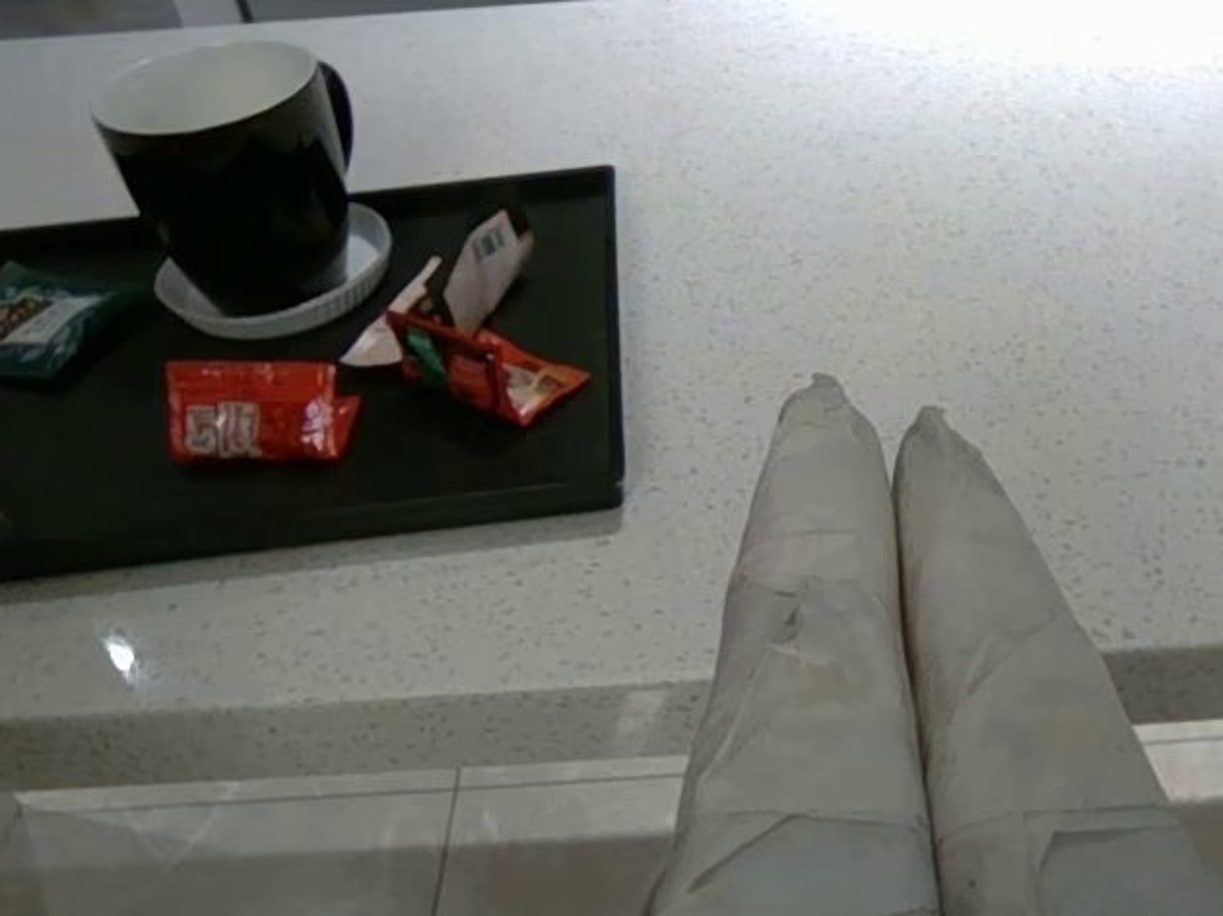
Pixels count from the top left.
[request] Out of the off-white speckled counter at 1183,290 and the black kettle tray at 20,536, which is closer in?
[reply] The black kettle tray
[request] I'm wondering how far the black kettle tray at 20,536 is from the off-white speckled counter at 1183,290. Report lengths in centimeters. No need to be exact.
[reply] 46 cm
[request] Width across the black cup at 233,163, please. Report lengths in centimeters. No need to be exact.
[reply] 9 cm
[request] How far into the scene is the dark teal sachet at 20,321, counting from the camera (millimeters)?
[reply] 522 mm
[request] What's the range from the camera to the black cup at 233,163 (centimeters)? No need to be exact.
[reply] 49 cm
